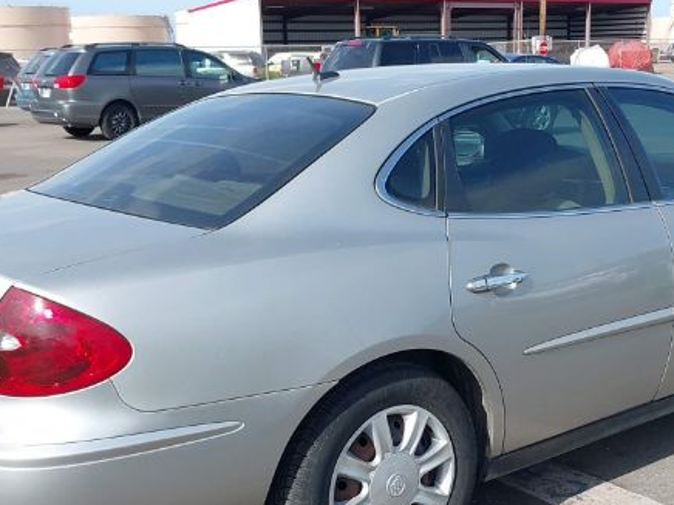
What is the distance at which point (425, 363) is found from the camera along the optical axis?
330cm

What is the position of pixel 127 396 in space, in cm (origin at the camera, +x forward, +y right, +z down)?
(276, -54, 37)

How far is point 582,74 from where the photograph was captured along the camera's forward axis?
4057 millimetres

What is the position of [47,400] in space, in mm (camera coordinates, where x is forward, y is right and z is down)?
(2759, -747, 384)

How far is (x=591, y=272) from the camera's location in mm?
3617

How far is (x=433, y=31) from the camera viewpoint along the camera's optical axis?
60.6 m

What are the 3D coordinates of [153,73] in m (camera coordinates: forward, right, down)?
(18.79, -3.18, -3.12)

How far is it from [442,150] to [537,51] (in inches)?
1559

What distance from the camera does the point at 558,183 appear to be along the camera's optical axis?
3752 millimetres

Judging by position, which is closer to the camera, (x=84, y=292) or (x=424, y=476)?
(x=84, y=292)

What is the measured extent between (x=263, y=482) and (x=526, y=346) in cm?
102

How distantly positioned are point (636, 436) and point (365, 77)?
1935 millimetres

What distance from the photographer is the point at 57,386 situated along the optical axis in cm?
276

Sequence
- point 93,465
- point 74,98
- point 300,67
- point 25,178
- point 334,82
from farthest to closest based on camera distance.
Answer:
point 300,67, point 74,98, point 25,178, point 334,82, point 93,465

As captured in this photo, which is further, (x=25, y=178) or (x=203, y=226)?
(x=25, y=178)

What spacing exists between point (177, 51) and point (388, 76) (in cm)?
1564

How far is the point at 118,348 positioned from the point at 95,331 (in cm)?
7

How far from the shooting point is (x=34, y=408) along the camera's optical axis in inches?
109

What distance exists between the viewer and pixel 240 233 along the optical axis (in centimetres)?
309

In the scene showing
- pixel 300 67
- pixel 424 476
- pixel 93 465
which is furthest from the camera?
pixel 300 67

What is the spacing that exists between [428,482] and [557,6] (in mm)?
62771

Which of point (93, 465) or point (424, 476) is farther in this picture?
point (424, 476)

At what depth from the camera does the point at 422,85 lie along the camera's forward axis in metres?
3.71
